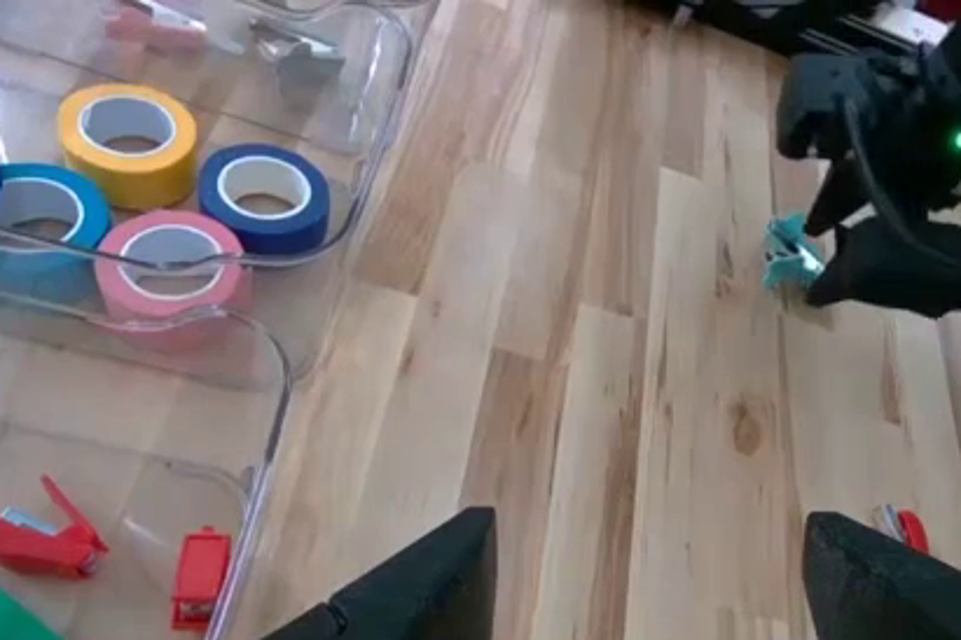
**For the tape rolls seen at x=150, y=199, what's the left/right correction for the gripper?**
Approximately 22.8 centimetres to the left.

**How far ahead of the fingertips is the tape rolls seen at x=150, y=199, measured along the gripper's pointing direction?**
29.1 centimetres along the approach axis.

